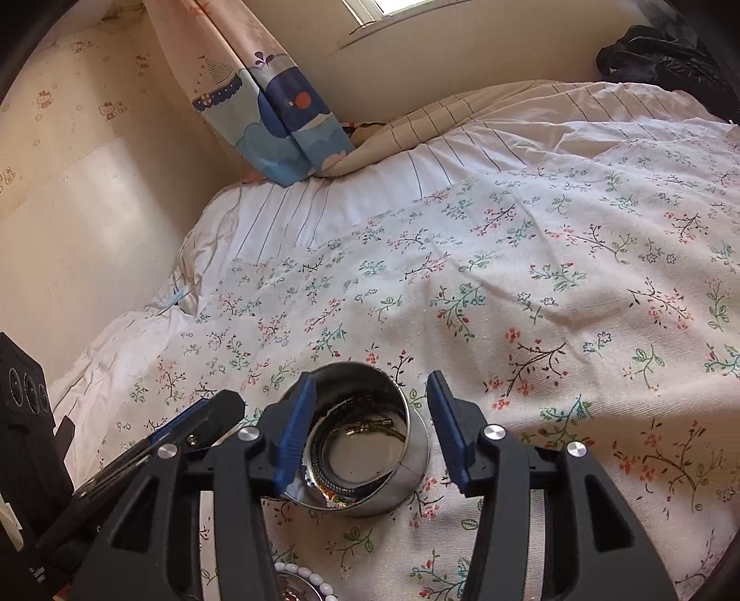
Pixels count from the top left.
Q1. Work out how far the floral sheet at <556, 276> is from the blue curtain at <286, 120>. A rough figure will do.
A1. 86cm

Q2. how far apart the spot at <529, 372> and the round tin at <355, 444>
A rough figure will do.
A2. 13cm

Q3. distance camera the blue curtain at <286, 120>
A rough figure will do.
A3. 70cm

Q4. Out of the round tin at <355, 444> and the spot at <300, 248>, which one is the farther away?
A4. the spot at <300, 248>

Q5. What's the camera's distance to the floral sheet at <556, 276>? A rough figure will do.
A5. 18cm

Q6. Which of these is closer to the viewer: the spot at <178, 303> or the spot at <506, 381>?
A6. the spot at <506, 381>

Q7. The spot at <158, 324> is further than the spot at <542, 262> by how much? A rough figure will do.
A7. 28cm

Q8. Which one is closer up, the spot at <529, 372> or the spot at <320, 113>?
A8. the spot at <529, 372>

